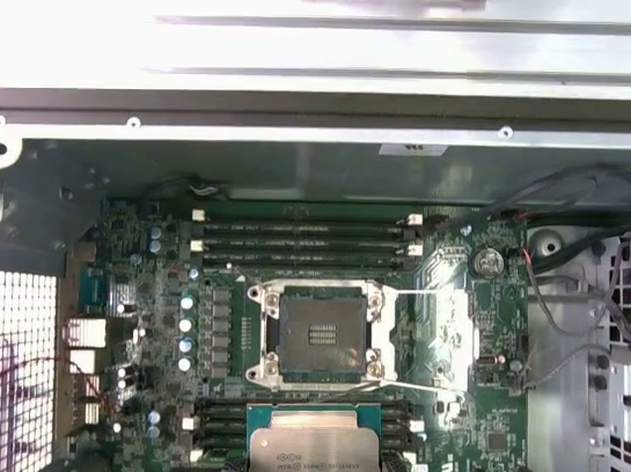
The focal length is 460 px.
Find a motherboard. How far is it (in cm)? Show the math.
Location: (244, 303)
Edges: (111, 359), (524, 362)
Span in pixels = √((524 − 111)² + (362 − 359)²) = 413 px
Physical span ≈ 28.4 cm
Depth = focal length × physical span / span in pixels = 460 × 28.4 / 413 = 31.6 cm
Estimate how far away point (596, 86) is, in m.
0.343
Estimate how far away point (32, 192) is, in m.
0.201
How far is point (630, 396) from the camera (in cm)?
23.3
